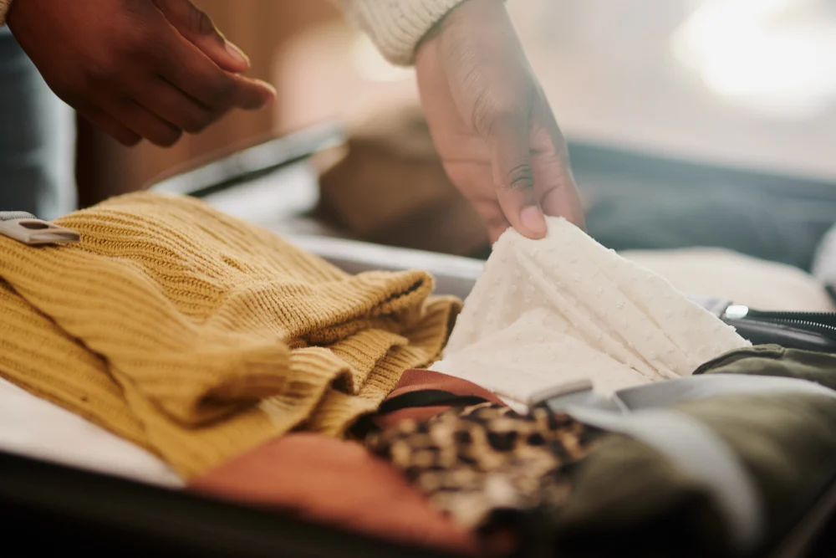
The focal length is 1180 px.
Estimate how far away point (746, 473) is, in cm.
57.9
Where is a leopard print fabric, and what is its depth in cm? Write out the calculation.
Pixel: (487, 458)
Endpoints: (367, 445), (583, 458)
Apparent size = √((583 - 367)² + (458 - 445)²) = 216 px
Real size ≈ 11.5 cm
Distance = focal length × real size / apparent size = 1180 × 11.5 / 216 = 62.8 cm
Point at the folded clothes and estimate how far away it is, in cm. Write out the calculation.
Pixel: (577, 320)
Endpoints: (461, 315), (745, 340)
Apparent size = √((745 - 461)² + (340 - 315)²) = 285 px
Real size ≈ 18.8 cm
Distance = focal length × real size / apparent size = 1180 × 18.8 / 285 = 77.8 cm
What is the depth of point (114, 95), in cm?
87.0
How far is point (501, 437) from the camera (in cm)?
64.2
